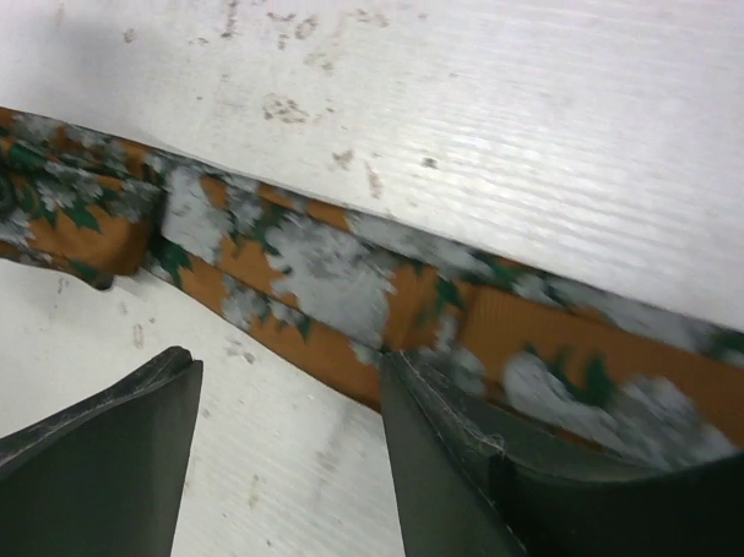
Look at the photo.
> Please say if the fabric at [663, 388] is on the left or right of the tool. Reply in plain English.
To grasp the fabric, the jaws have to slide right.
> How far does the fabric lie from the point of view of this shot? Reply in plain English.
The camera is separated from the fabric by 13.3 centimetres.
